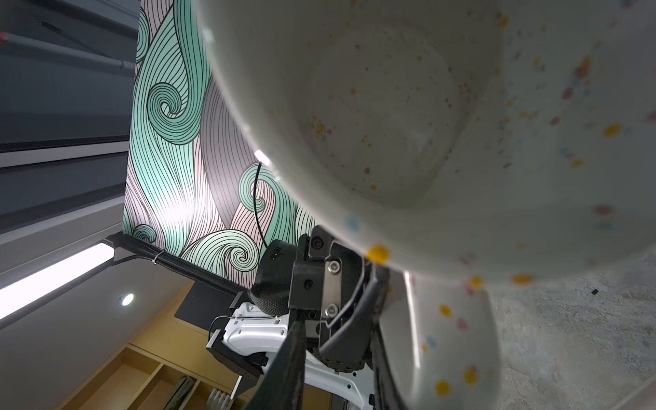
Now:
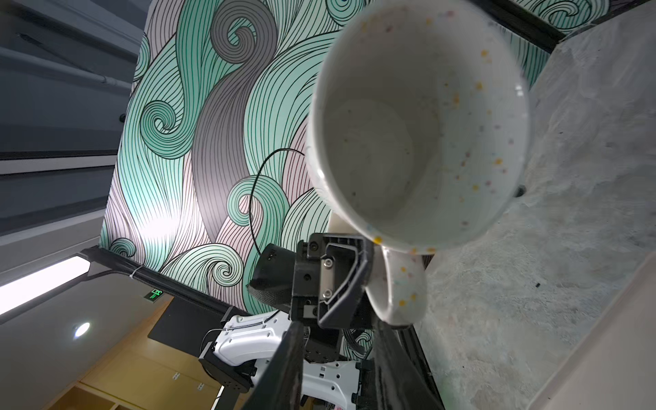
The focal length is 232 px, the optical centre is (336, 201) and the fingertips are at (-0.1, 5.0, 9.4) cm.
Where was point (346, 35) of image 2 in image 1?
out of view
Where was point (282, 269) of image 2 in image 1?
[286, 271]
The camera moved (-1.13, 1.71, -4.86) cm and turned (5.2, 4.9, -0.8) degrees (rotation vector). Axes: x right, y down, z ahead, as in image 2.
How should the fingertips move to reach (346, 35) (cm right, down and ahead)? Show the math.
Same point in image 1: out of view, so can't triangulate
Depth by eye ≈ 7.5 cm
Right of the camera ≈ 0.3 cm
Down from the camera ≈ -5.1 cm
From the fingertips = (right, down, depth) − fingertips = (0.3, -5.1, 7.5) − (-0.1, 5.0, 9.4) = (0.4, -10.1, -1.9) cm
Between the fingers? no
